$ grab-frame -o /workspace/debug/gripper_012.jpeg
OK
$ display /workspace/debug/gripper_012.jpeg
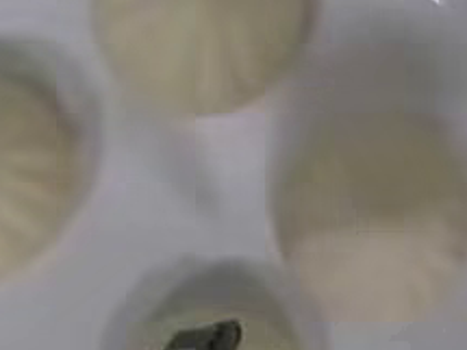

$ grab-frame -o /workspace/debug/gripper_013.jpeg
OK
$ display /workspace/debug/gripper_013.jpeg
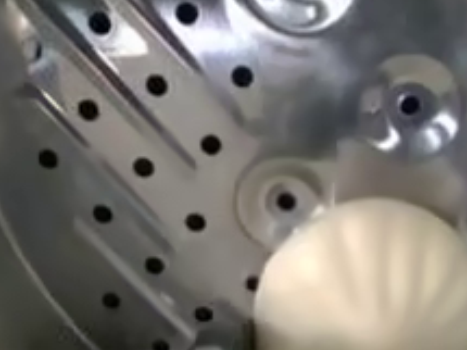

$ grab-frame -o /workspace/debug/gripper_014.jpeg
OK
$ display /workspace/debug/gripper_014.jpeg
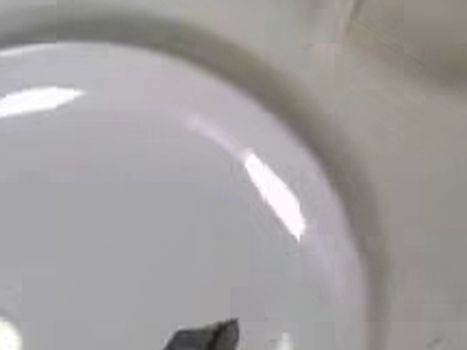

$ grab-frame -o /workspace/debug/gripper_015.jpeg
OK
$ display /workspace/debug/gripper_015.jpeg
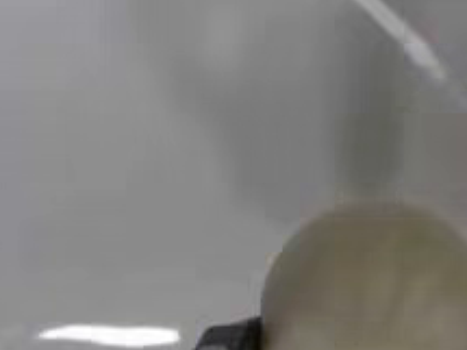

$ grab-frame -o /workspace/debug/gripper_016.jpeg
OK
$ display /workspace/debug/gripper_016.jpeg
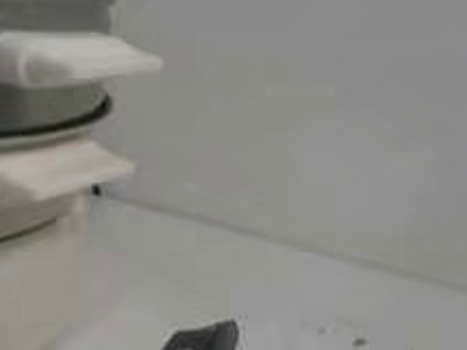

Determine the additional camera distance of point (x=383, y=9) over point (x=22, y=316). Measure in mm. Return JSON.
{"answer_mm": 194}
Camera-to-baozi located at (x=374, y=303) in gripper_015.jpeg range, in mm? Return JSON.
{"answer_mm": 216}
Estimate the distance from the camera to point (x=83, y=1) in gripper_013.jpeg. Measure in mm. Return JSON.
{"answer_mm": 223}
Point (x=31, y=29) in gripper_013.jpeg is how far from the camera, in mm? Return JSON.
{"answer_mm": 230}
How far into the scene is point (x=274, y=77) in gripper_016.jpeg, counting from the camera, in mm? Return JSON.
{"answer_mm": 671}
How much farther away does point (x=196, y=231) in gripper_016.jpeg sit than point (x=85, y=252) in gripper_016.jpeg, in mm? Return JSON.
{"answer_mm": 220}
